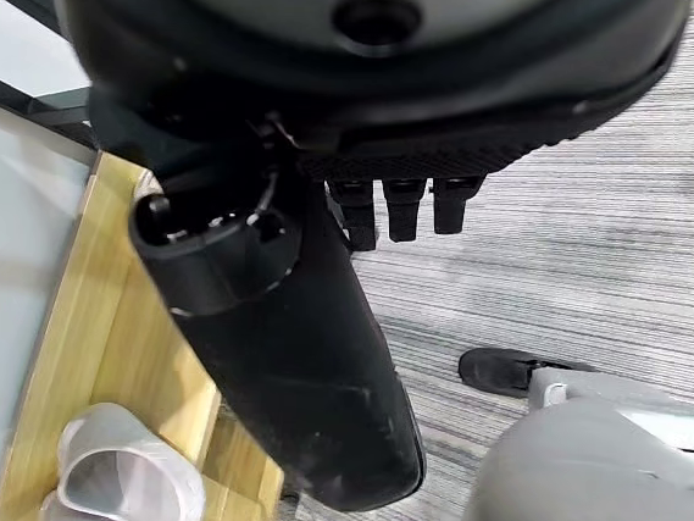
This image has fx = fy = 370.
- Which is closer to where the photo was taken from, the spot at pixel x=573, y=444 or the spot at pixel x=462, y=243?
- the spot at pixel x=573, y=444
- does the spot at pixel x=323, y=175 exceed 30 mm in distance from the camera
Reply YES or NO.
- YES
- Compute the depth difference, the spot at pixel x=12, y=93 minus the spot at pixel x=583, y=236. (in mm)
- about -135 mm
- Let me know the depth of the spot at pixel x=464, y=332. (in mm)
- about 594 mm
